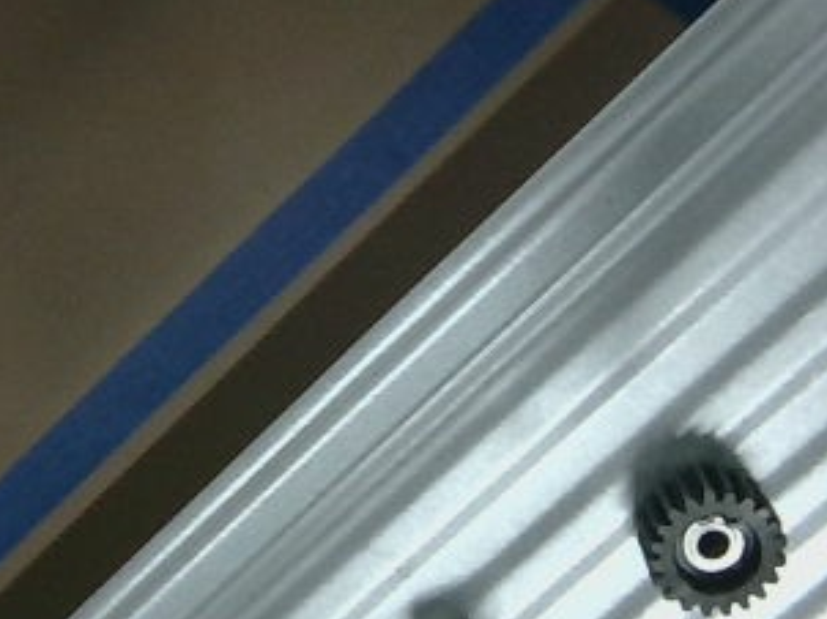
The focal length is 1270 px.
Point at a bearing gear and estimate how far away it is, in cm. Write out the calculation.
Location: (707, 527)
Edge pixels: (676, 471), (742, 604)
Apparent span = √((742 − 676)² + (604 − 471)²) = 148 px
True span ≈ 2.2 cm
Depth = focal length × true span / apparent span = 1270 × 2.2 / 148 = 18.9 cm
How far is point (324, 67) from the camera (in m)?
0.192
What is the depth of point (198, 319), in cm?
20.2
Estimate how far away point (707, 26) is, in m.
0.180
